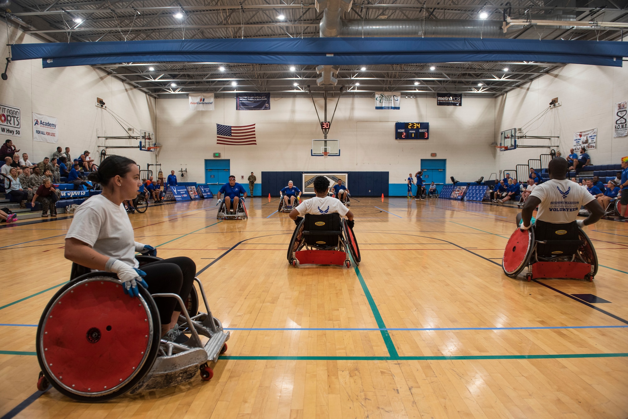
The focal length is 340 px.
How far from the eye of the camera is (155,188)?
19.0 m

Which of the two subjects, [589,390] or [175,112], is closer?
[589,390]

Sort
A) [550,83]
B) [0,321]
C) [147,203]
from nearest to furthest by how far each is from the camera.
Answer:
[0,321] < [147,203] < [550,83]

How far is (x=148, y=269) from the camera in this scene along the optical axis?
1926mm

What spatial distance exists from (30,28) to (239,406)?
18.1 metres

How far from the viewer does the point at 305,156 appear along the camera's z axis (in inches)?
963

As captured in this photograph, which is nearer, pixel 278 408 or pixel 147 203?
pixel 278 408

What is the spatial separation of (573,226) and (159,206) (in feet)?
52.7

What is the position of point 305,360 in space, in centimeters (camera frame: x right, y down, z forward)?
(-5, 102, 229)

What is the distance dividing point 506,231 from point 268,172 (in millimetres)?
18348

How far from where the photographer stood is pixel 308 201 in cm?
482

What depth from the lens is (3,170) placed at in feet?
36.3

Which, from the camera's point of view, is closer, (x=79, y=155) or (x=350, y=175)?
(x=79, y=155)

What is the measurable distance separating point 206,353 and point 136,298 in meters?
0.55

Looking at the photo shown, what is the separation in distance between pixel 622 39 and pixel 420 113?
11492mm

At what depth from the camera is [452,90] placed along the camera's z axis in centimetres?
2391

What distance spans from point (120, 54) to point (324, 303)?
12.7 m

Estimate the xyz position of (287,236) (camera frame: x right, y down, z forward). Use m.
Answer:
(-0.60, 0.60, 7.67)

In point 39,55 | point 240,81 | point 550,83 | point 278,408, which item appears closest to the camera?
point 278,408

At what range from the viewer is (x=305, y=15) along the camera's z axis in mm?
14977

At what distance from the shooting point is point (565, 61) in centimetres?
1210

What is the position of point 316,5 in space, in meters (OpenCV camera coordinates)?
(0.07, -6.55, 10.86)

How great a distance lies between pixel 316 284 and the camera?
409 cm
